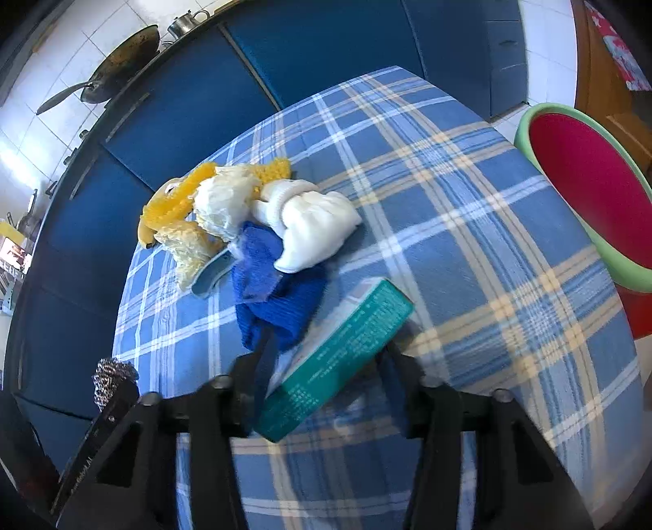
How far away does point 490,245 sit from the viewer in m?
0.13

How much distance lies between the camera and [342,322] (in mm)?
103

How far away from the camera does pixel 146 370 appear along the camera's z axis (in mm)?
213

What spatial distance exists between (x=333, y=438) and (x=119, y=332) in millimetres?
356

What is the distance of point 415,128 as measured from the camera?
0.672 ft

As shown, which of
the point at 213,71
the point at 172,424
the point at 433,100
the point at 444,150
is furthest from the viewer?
the point at 213,71

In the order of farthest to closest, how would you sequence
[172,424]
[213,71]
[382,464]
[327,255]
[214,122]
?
[214,122] → [213,71] → [327,255] → [382,464] → [172,424]

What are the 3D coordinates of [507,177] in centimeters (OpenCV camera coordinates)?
(13.9, -7.0, 14.3)

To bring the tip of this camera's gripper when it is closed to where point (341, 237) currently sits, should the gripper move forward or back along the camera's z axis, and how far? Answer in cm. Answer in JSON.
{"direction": "forward", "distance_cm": 2.5}

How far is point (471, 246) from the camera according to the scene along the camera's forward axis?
13.7 cm

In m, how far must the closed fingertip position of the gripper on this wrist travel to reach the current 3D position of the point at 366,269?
0.06

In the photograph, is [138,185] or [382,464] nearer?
[382,464]

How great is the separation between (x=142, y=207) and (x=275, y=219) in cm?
60.3

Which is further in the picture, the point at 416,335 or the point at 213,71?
the point at 213,71

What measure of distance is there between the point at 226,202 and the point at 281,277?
0.07 m

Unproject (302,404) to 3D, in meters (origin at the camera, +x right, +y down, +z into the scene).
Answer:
(-0.010, 0.058, 0.096)

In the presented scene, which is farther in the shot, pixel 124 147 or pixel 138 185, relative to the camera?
pixel 138 185

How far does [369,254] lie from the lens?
0.543ft

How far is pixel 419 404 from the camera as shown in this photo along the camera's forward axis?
0.07m

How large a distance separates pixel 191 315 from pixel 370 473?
0.20 meters

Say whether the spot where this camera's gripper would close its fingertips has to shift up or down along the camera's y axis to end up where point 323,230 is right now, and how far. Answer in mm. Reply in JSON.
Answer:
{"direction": "up", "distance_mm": 60}

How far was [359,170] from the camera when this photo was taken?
0.675ft

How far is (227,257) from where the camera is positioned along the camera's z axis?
0.21 m

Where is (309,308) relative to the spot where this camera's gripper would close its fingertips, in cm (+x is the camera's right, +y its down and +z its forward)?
(-1.1, -1.2, 2.8)

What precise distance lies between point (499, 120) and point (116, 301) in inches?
71.02

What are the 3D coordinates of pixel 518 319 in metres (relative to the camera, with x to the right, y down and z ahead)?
(0.108, 0.028, 0.106)

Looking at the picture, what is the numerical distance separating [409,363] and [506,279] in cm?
8.5
